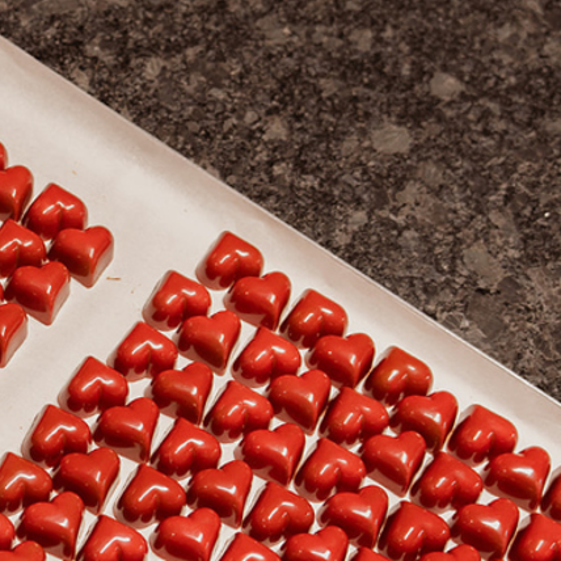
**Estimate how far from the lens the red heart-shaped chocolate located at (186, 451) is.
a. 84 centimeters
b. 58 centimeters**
a

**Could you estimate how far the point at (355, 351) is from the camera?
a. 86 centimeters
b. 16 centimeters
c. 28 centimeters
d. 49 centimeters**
a

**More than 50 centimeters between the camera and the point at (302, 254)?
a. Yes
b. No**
a

